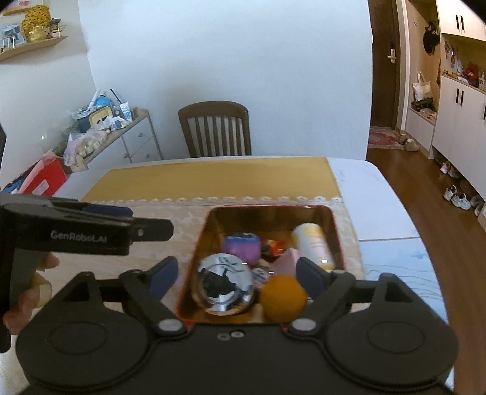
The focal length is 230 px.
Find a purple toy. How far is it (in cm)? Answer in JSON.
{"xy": [243, 246], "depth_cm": 27.6}
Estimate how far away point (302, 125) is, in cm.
113.9
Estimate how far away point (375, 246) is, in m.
0.30
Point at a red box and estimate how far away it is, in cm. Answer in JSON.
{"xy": [51, 177], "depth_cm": 61.8}
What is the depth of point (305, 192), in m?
0.43
